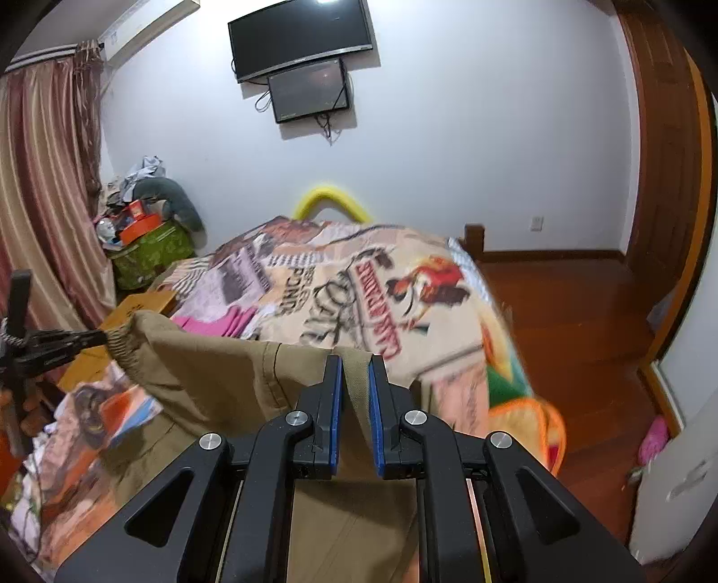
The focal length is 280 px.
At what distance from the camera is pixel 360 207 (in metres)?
1.506

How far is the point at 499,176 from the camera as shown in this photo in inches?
50.54

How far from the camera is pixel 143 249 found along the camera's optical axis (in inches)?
50.58

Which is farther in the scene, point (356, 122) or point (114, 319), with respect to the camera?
point (356, 122)

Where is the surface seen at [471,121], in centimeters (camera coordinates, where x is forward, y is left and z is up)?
(113.6, -63.0, 92.0)

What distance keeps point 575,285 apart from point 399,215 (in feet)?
3.789

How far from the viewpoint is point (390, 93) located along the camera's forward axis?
1.115m

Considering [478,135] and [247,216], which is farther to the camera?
[247,216]

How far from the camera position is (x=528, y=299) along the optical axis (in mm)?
1249

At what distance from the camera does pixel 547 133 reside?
1.063m

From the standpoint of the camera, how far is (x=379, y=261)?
1.922ft

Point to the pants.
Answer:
(216,381)

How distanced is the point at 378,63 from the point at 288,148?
679 millimetres

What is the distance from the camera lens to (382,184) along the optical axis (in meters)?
1.419

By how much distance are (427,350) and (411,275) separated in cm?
17.1

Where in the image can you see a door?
(664,148)

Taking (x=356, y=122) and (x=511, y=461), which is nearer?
(x=511, y=461)

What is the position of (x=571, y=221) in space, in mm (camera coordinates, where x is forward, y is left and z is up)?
(1336, -1431, 499)

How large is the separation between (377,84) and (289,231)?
0.980 metres
